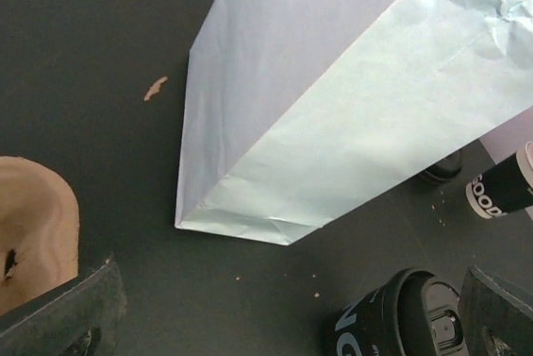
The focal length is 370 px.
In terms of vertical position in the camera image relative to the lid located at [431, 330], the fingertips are further up.
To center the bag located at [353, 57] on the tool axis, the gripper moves 2.6 cm right and 4.1 cm up.
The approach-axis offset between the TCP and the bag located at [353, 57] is 10.2 cm.
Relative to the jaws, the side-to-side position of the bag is 2.6 cm right.
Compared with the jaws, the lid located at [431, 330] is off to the right.
